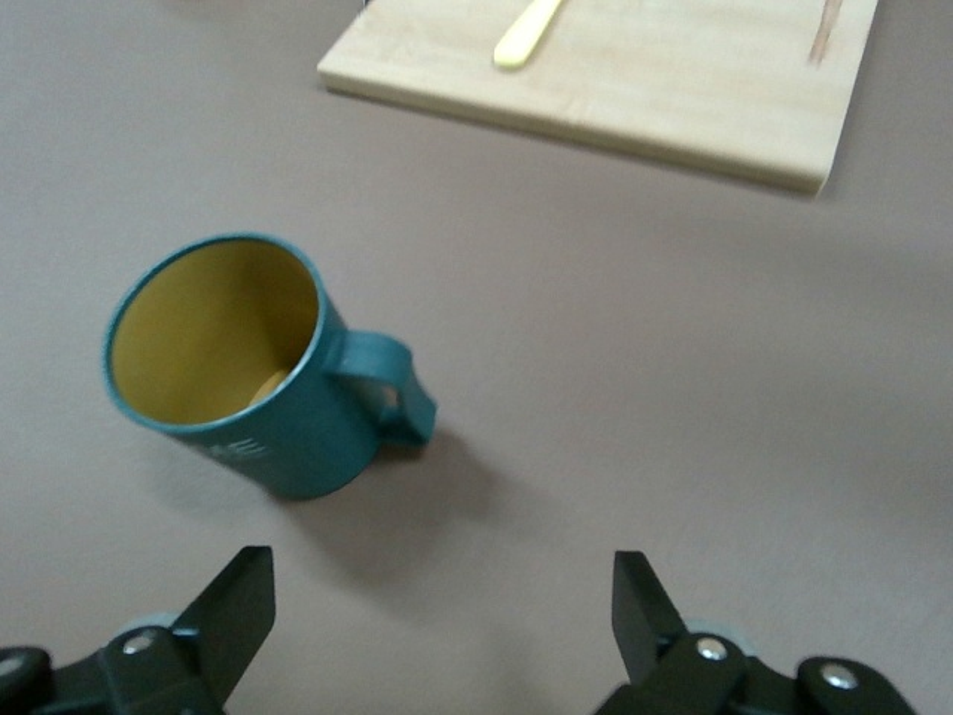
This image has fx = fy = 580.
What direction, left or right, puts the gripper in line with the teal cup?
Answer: Going by the photo, left.
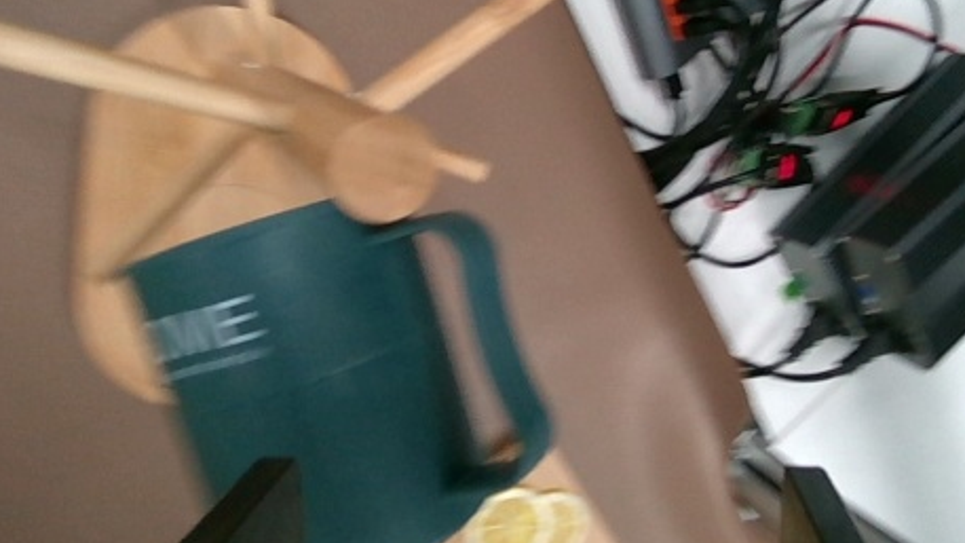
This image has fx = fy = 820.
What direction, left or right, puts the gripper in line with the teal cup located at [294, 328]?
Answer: Going by the photo, left.
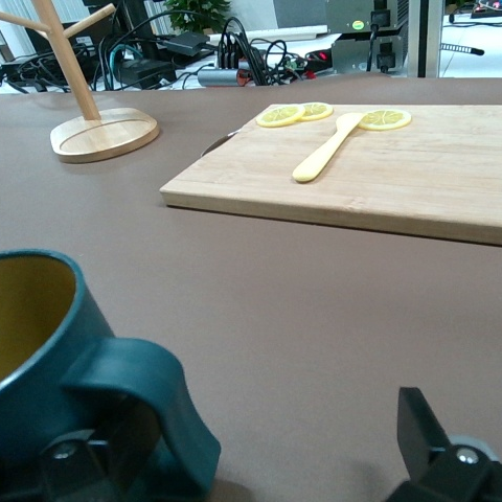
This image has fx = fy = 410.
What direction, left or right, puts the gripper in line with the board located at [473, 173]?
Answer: Going by the photo, right.
